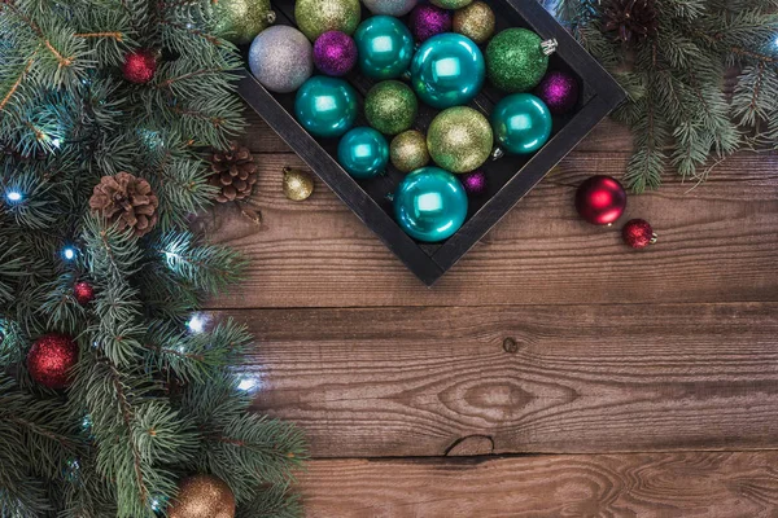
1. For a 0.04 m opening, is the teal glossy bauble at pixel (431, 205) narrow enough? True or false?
False.
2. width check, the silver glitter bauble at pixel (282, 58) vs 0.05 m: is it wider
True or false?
True.
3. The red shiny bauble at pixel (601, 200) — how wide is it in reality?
Best guess: 0.054 m.
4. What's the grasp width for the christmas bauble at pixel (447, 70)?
roughly 0.074 m
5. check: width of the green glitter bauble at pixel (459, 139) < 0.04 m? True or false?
False.
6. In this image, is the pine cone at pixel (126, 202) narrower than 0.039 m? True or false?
False.
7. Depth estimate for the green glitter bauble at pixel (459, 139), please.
Depth: 0.969 m.
